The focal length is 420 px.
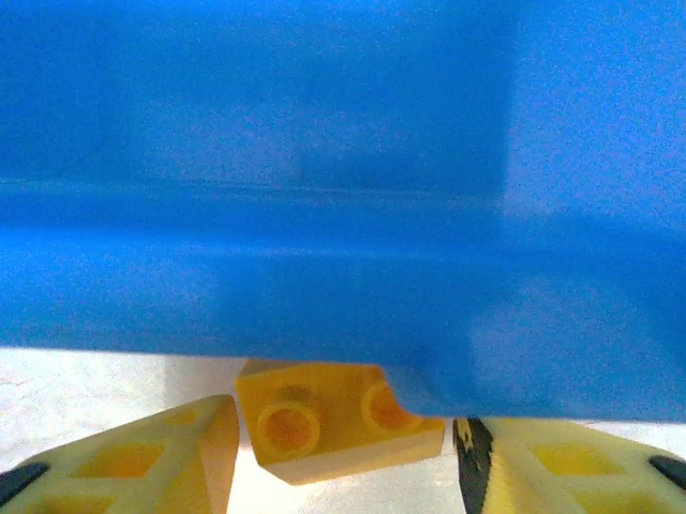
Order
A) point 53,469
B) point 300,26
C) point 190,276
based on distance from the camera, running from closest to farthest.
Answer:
point 190,276 → point 53,469 → point 300,26

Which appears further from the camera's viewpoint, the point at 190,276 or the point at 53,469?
the point at 53,469

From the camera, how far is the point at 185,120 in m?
0.089

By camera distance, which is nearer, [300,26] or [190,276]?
[190,276]

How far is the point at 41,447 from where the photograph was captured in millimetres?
99

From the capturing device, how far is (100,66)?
8.7 centimetres

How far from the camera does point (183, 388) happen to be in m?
0.097

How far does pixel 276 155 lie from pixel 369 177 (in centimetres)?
2.0

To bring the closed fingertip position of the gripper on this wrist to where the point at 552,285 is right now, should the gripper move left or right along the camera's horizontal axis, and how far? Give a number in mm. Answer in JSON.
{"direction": "right", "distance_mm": 18}

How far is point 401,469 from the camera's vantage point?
100mm

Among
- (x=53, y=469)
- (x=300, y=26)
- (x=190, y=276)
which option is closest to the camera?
(x=190, y=276)

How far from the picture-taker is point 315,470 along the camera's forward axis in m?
0.076

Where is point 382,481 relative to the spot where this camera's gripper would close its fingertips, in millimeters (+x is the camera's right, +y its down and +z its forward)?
(9, 18, 7)

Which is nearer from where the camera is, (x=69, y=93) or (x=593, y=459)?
(x=593, y=459)

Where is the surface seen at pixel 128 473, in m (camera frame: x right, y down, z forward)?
(-0.037, 0.038, 0.073)

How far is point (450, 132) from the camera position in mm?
89

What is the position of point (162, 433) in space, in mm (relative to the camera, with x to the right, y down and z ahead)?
(-31, 31, 73)

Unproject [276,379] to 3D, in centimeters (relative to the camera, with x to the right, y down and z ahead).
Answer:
(-1.0, 1.9, 6.6)

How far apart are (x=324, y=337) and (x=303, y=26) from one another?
0.238 ft

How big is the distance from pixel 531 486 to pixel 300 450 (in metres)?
0.033

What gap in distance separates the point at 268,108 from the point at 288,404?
0.059 m

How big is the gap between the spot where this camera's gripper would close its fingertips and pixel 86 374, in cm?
6.0

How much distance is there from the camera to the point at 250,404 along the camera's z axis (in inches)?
2.62

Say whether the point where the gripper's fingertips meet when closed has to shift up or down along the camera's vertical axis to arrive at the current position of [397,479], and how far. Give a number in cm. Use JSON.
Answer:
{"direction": "down", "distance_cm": 1.8}

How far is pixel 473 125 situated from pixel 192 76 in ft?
0.197

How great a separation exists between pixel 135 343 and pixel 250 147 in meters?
0.059

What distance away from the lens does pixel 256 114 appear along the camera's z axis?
0.088m
